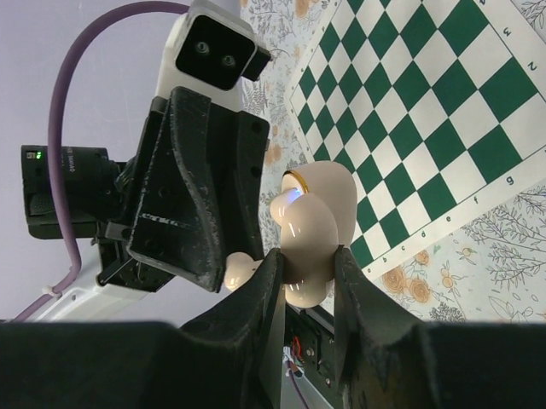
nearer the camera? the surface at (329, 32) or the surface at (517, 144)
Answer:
the surface at (517, 144)
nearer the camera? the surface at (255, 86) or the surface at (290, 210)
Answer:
the surface at (290, 210)
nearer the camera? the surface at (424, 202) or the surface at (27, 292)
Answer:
the surface at (424, 202)
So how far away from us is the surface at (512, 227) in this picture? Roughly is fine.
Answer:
29cm
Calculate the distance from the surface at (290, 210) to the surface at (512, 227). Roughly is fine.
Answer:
25cm
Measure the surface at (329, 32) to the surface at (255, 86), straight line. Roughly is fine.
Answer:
26cm
